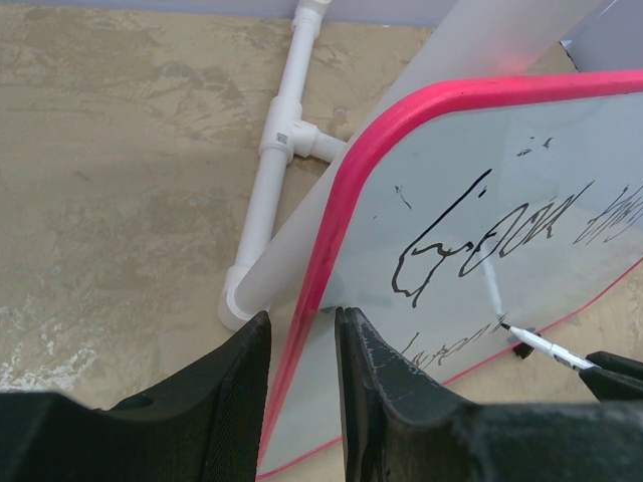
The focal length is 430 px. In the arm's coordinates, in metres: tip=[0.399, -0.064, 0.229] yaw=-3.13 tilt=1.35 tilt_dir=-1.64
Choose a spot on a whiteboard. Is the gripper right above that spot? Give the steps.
Whiteboard: pixel (531, 176)
Where the gripper would land: (310, 315)
Error right in the picture ≈ 0.061 m
Error up in the picture ≈ 0.042 m
Picture right, in the arm's axes = (cos(yaw), sin(yaw)) = (cos(-3.13), sin(-3.13)) = (-1.000, -0.012)
Picture up, in the arm's axes = (-sin(yaw), cos(yaw)) = (0.012, -1.000)
Move = error right × picture right + error up × picture up = 0.061 × (-1.000, -0.012) + 0.042 × (0.012, -1.000) = (-0.060, -0.043) m
New position = tip + move = (0.399, -0.064) + (-0.060, -0.043) = (0.339, -0.107) m
Distance to move = √((-0.060)² + (-0.043)²) = 0.074 m
Lined up (within 0.02 m)? 0.074 ≥ 0.02, so no
